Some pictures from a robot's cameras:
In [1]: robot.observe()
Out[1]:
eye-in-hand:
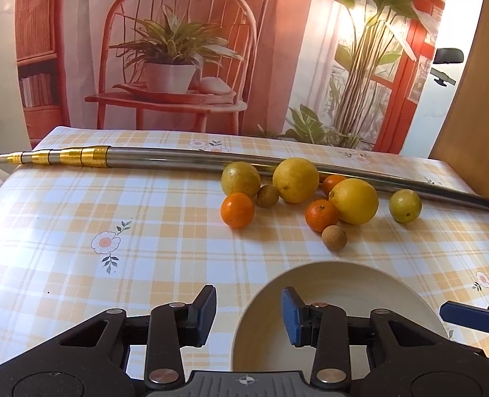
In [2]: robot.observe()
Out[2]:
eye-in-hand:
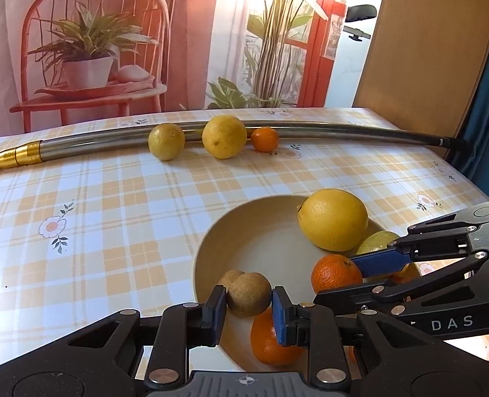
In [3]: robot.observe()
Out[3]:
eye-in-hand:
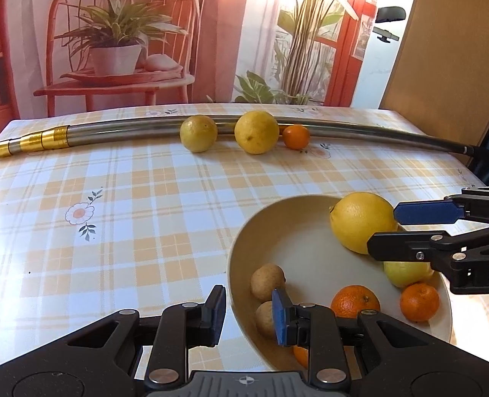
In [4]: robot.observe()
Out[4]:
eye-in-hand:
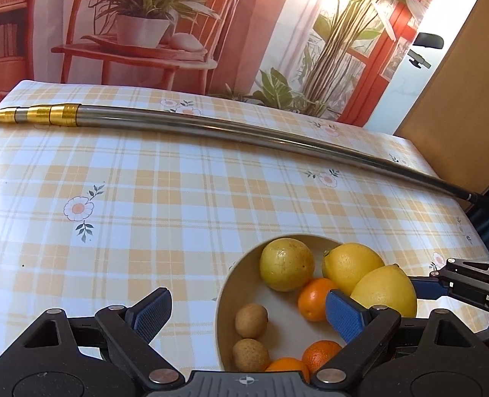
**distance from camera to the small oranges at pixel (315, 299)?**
Around 21.4 centimeters

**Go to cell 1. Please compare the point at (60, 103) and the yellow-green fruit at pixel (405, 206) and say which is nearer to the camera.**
The yellow-green fruit at pixel (405, 206)

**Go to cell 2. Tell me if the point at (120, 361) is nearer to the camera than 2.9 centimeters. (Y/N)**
N

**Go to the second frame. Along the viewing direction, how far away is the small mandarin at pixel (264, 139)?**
Around 38.4 centimeters

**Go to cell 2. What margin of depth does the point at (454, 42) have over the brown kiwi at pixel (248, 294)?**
Around 35.3 centimeters

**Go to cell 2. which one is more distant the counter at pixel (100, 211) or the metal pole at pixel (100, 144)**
The metal pole

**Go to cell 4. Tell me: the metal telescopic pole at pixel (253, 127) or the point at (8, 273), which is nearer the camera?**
The point at (8, 273)

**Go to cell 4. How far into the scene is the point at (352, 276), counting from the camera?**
Around 22.9 centimeters

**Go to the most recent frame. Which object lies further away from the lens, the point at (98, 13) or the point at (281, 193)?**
The point at (98, 13)

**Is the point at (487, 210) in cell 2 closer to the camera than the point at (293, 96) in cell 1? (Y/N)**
Y

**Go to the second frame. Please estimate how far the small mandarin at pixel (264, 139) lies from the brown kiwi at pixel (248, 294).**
Around 27.7 centimeters

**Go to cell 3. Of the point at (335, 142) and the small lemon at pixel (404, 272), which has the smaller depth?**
The small lemon at pixel (404, 272)

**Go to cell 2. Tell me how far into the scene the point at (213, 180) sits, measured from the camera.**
Around 32.8 centimeters

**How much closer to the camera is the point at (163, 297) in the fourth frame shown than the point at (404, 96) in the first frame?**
57.2 centimeters

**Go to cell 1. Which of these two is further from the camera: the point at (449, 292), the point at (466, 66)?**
The point at (466, 66)

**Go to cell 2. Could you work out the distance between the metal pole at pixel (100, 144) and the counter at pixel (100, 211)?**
Around 12.1 centimeters

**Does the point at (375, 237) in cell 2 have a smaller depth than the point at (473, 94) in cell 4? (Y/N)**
Y

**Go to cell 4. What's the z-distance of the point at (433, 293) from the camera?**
Around 18.0 centimeters

